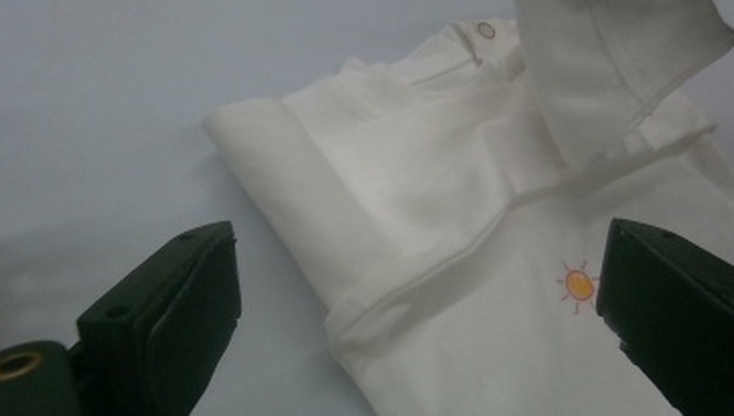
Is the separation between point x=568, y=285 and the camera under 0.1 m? no
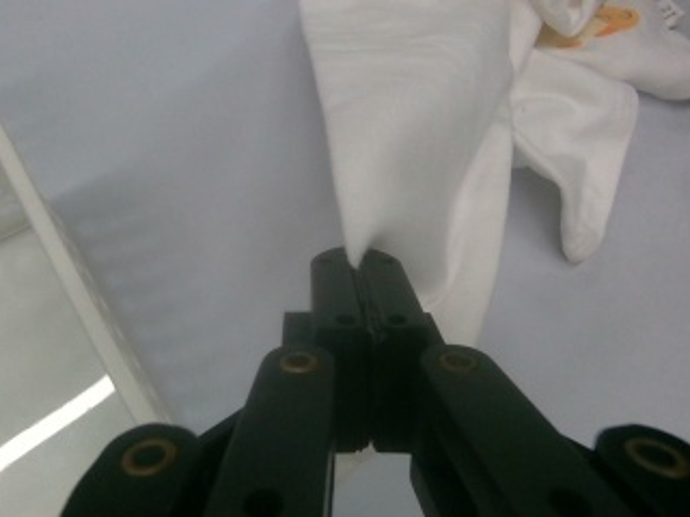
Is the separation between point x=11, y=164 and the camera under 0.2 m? yes
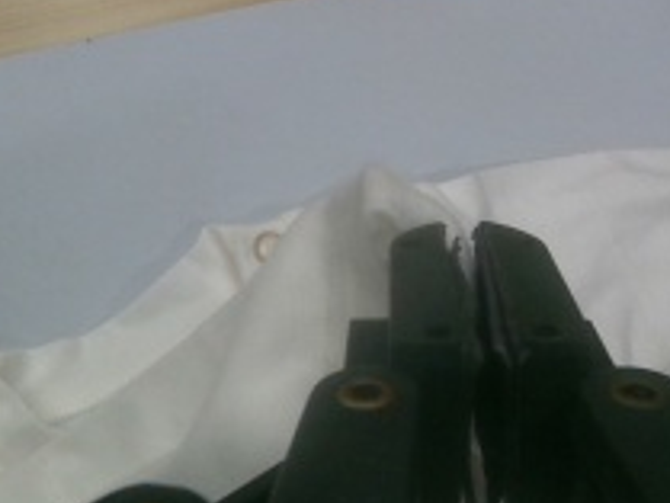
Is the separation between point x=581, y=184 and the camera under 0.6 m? yes
